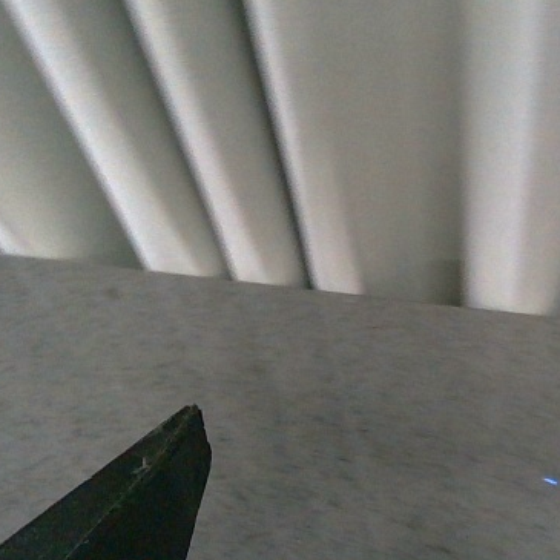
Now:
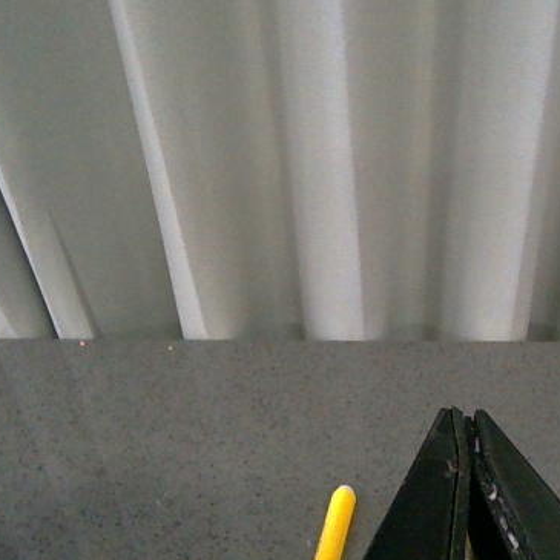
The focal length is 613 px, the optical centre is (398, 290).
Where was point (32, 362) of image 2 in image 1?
[293, 326]
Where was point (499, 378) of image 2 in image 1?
out of view
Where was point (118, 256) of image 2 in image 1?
[402, 187]
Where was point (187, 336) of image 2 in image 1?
[486, 303]
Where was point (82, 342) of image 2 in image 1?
[352, 298]
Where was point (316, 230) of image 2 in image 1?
out of view
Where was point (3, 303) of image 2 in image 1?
[257, 245]
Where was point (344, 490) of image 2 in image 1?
out of view
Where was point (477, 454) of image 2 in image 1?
on the gripper
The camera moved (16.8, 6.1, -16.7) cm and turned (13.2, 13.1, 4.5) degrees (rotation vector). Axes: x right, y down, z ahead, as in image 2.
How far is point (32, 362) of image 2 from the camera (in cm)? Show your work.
Same point in image 1: (293, 326)
Lens distortion: small
Without the rotation = (293, 326) rotated by (-13.2, -13.1, -4.5) degrees = (141, 496)
Disparity in y = 496 - 362 = 134 px
Pixels from centre = 496 - 290 = 206 px
Depth = (focal length * move down - pixels from centre * move ahead) / disparity = (613 * 6.1 - 206 * (-16.7)) / 134 = (3739.3 - (-3440.2)) / 134 = 7179.5 / 134 = 53.6 cm
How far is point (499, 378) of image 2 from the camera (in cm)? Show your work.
Same point in image 1: out of view, so can't triangulate
Estimated depth ≈ 52.5 cm
